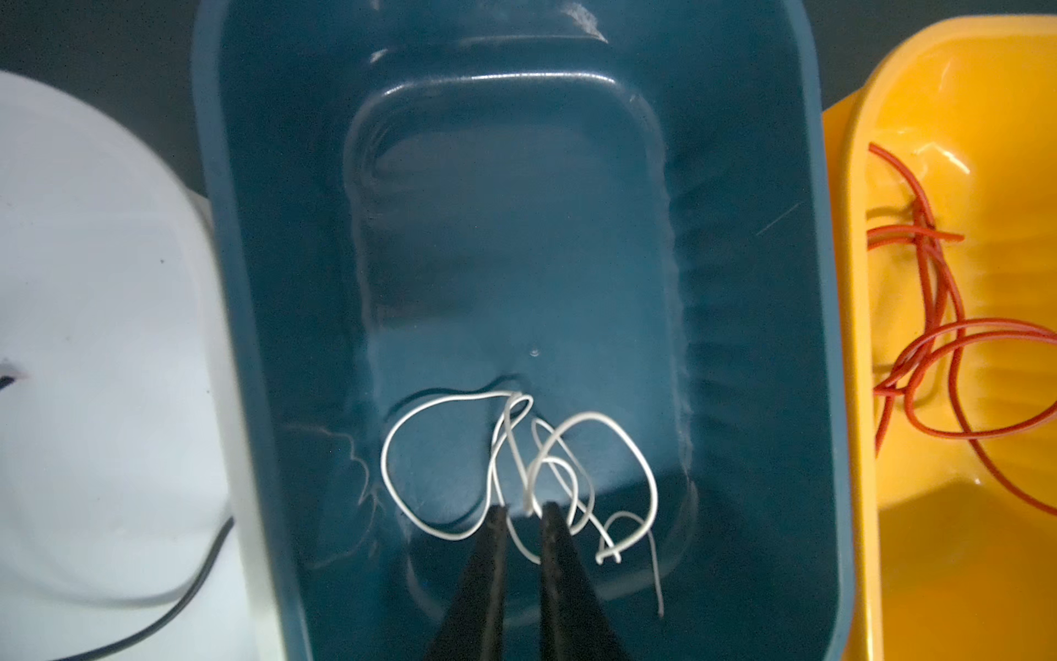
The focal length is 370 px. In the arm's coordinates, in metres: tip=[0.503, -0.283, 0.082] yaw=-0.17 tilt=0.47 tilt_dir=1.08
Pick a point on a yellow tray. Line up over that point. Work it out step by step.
Yellow tray: at (955, 104)
Where the gripper would land: (493, 440)
Error right in the picture ~ 0.203 m
Error up in the picture ~ 0.136 m
Picture right, in the arm's axes = (cos(yaw), sin(yaw)) = (cos(-0.17), sin(-0.17)) = (0.986, -0.169)
Picture up, in the arm's axes = (-sin(yaw), cos(yaw)) = (0.169, 0.986)
Move = error right * picture right + error up * picture up = 0.203 * (0.986, -0.169) + 0.136 * (0.169, 0.986) = (0.223, 0.100) m
New position = tip + move = (0.503, -0.283) + (0.223, 0.100) = (0.726, -0.183) m
Length of the move = sqrt(0.223**2 + 0.100**2) = 0.244 m
Already lined up (within 0.02 m)? 0.244 >= 0.02, so no
